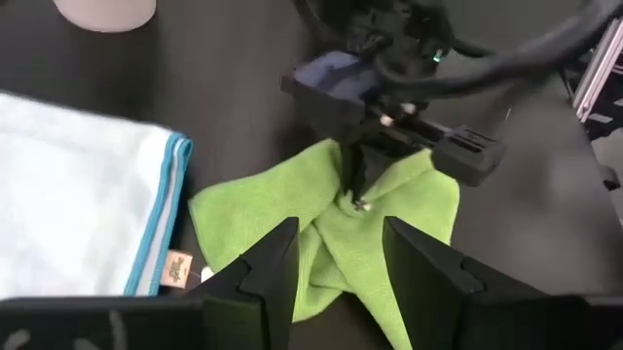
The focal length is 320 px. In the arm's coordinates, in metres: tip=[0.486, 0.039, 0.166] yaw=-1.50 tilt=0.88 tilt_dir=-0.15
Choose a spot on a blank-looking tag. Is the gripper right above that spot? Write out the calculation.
Blank-looking tag: pixel (176, 271)
Spot straight below the gripper: (275, 299)
Error right in the picture: about -0.077 m
Error up in the picture: about 0.016 m
Picture right, in the arm's axes = (cos(yaw), sin(yaw)) = (cos(-1.50), sin(-1.50)) = (0.071, -0.997)
Picture up, in the arm's axes = (-sin(yaw), cos(yaw)) = (0.997, 0.071)
Move = error right * picture right + error up * picture up = -0.077 * (0.071, -0.997) + 0.016 * (0.997, 0.071) = (0.010, 0.078) m
New position = tip + move = (0.486, 0.039) + (0.010, 0.078) = (0.496, 0.117) m
Distance to move = sqrt(0.010^2 + 0.078^2) = 0.079 m
Lined up (within 0.02 m)? 0.079 >= 0.02, so no
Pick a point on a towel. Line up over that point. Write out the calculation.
Towel: pixel (93, 168)
Spot straight below the gripper: (275, 299)
Error right in the picture: about -0.143 m
Error up in the picture: about 0.079 m
Picture right, in the arm's axes = (cos(yaw), sin(yaw)) = (cos(-1.50), sin(-1.50)) = (0.071, -0.997)
Picture up, in the arm's axes = (-sin(yaw), cos(yaw)) = (0.997, 0.071)
Move = error right * picture right + error up * picture up = -0.143 * (0.071, -0.997) + 0.079 * (0.997, 0.071) = (0.069, 0.148) m
New position = tip + move = (0.486, 0.039) + (0.069, 0.148) = (0.555, 0.187) m
Distance to move = sqrt(0.069^2 + 0.148^2) = 0.163 m
Lined up before the move (within 0.02 m)? 0.163 >= 0.02, so no
